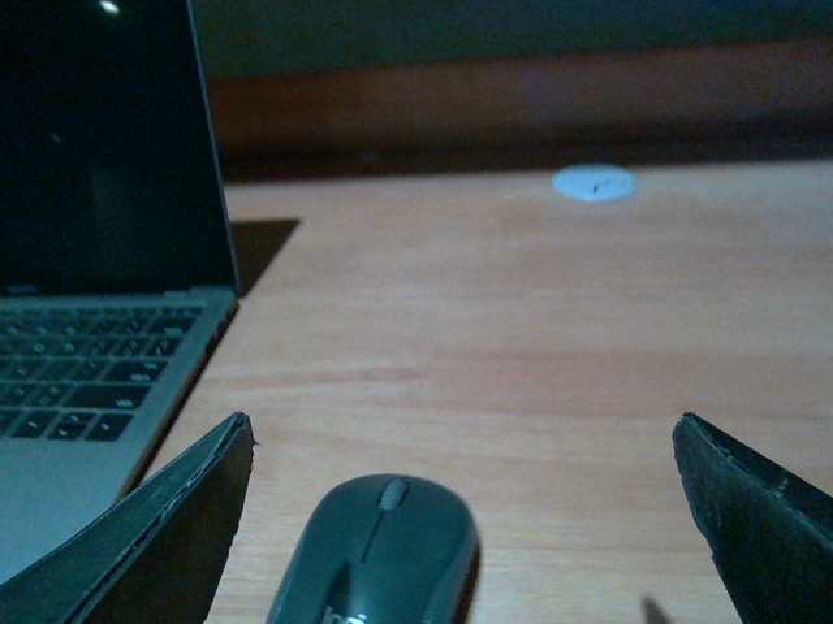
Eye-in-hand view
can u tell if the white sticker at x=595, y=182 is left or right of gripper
right
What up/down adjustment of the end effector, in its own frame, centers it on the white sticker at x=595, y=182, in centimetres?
down 5.0 cm
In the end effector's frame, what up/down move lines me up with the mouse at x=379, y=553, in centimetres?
down 6.6 cm
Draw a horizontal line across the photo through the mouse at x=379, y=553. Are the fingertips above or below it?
above
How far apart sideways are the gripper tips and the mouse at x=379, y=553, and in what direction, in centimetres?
left 1.9 cm
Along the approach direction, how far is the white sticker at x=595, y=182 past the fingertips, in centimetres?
36.4 cm
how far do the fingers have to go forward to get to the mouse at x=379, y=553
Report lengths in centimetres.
2.1 cm
